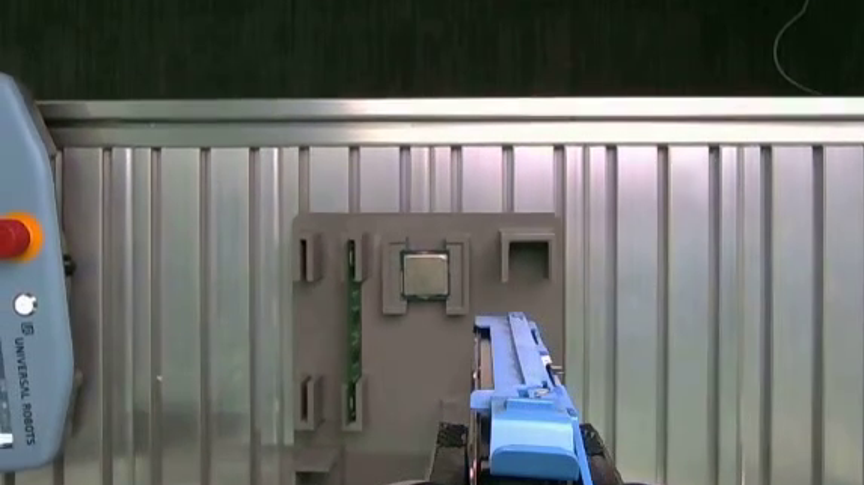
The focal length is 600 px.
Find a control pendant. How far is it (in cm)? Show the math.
Position in the image: (23, 342)
Endpoints: (37, 112), (37, 467)
Size in the image = 467 - 112 = 355 px
Actual size ≈ 26.2 cm
Distance = focal length · actual size / size in the image = 600 · 26.2 / 355 = 44.3 cm
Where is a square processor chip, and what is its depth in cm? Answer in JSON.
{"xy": [427, 274], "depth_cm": 44.1}
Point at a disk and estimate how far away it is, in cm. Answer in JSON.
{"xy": [528, 446], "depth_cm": 12.0}
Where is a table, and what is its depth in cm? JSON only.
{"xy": [754, 282], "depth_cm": 45.8}
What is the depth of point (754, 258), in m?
0.458
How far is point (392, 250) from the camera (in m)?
0.445
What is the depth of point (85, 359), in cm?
46.7
